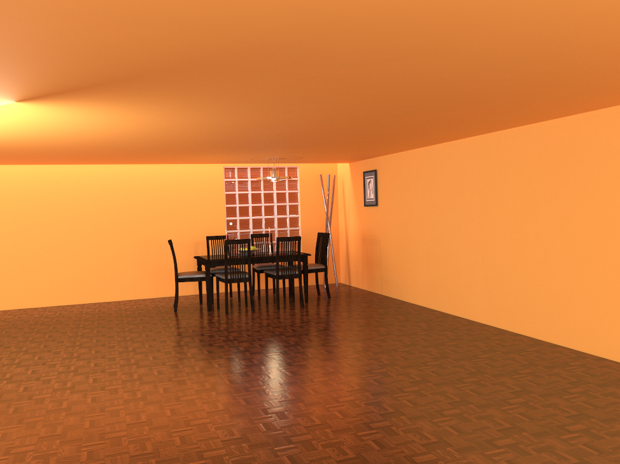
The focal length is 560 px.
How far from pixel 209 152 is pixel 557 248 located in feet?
11.1

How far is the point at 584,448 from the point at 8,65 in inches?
115

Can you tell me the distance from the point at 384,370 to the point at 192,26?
2673 mm

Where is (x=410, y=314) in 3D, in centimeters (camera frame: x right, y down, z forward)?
(101, 83, 572)

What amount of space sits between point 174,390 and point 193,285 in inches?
162

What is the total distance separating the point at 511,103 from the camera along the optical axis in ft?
11.5

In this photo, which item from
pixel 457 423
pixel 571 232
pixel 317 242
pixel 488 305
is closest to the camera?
pixel 457 423

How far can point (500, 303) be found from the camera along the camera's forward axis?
16.2 feet

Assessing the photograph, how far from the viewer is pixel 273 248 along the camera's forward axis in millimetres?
7929

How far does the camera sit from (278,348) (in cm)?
448

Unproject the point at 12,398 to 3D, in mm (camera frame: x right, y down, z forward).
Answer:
(-1820, 1022, 3431)

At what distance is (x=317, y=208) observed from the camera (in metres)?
8.13

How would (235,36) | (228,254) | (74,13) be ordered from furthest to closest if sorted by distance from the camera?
(228,254) > (235,36) > (74,13)

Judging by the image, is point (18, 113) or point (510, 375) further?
point (510, 375)

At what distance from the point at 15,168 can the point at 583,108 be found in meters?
6.15

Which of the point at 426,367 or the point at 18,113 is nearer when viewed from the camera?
the point at 18,113

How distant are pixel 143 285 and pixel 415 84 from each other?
17.8 ft

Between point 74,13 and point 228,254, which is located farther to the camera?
point 228,254

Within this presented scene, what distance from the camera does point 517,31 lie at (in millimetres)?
2037

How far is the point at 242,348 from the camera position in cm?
451

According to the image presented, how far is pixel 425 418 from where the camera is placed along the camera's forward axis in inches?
115

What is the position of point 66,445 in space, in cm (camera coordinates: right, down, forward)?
(-117, 103, 271)

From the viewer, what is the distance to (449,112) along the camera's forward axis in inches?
149
